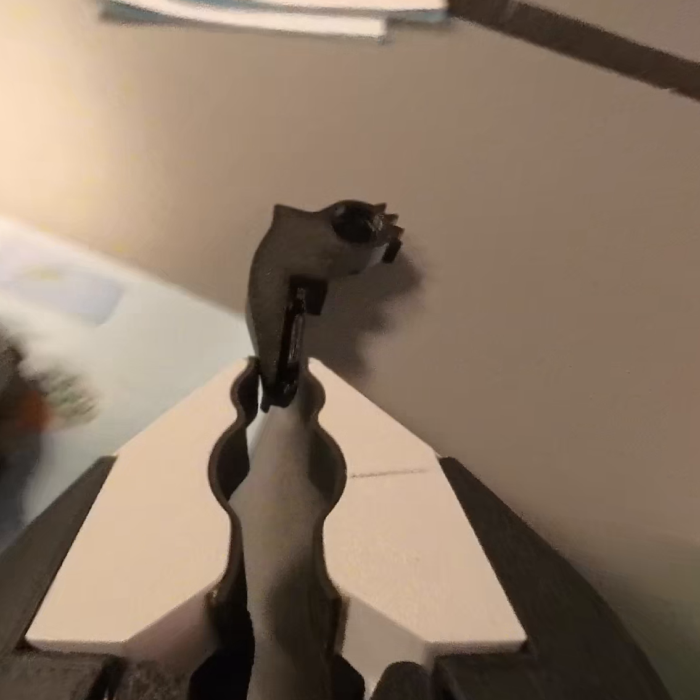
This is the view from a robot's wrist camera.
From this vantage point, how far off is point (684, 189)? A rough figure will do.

It's roughly 24 centimetres from the lens.

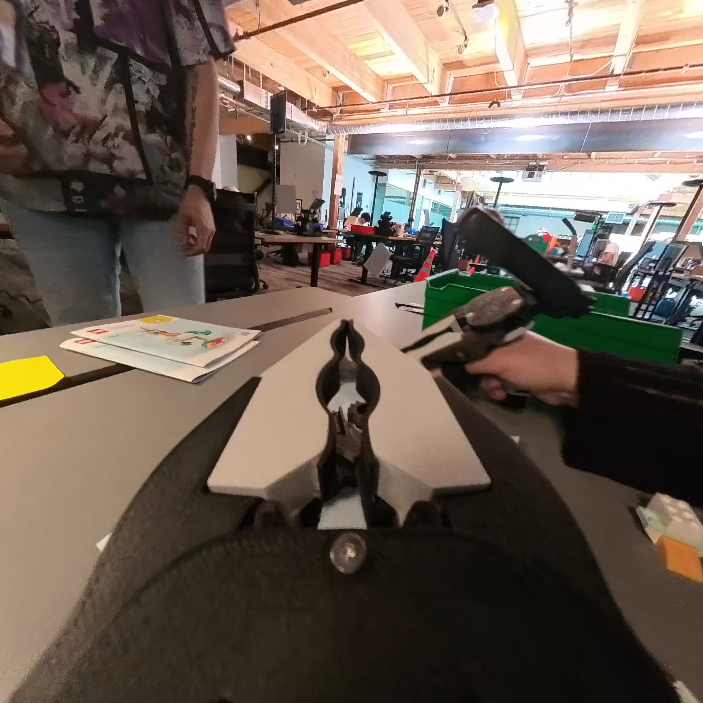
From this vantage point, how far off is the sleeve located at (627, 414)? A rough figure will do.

It's roughly 24 centimetres from the lens.

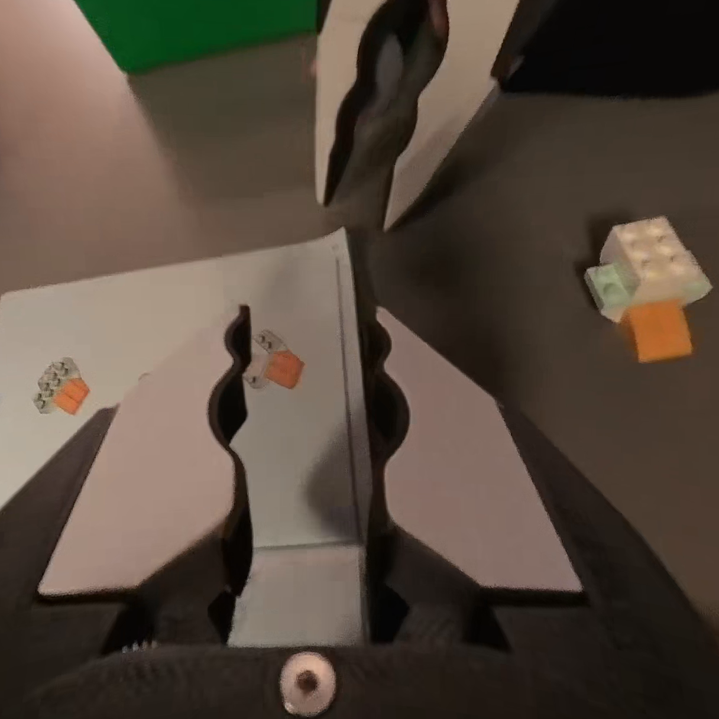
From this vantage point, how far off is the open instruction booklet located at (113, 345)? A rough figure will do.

It's roughly 19 centimetres from the lens.

